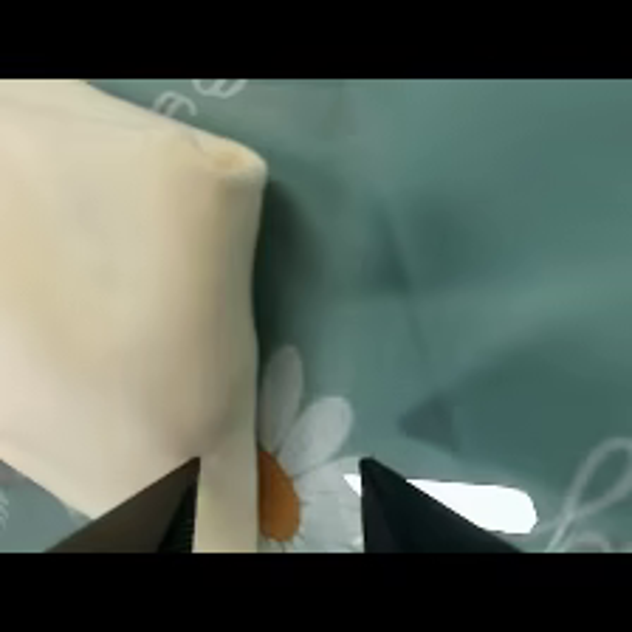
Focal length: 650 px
* **the spot at pixel 339,407 z-depth:** 18.7cm
* **the spot at pixel 294,311 z-depth:** 18.4cm
* **the spot at pixel 167,136 z-depth:** 17.0cm
* **the spot at pixel 269,224 z-depth:** 17.8cm
